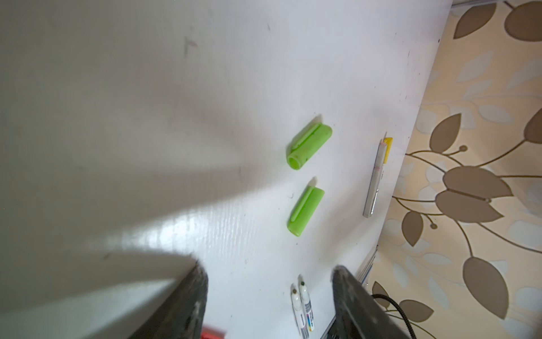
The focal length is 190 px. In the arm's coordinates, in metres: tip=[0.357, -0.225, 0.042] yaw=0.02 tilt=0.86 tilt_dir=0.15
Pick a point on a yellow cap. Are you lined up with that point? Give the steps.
Yellow cap: pixel (388, 150)
Where the gripper would land if it went straight down: (238, 250)
Error right in the image ≈ 0.296 m
Error up in the image ≈ -0.004 m
Image right, in the arm's axes = (cos(yaw), sin(yaw)) = (cos(0.02), sin(0.02)) = (1.000, 0.020)
Image up, in the arm's axes = (-sin(yaw), cos(yaw)) = (-0.020, 1.000)
Move = error right × image right + error up × image up = 0.296 × (1.000, 0.020) + (-0.004) × (-0.020, 1.000) = (0.296, 0.002) m
New position = tip + move = (0.357, -0.225) + (0.296, 0.002) = (0.653, -0.223) m
Length of the move = √(0.296² + 0.002²) = 0.296 m
Lined up (within 0.02 m)? 0.296 ≥ 0.02, so no
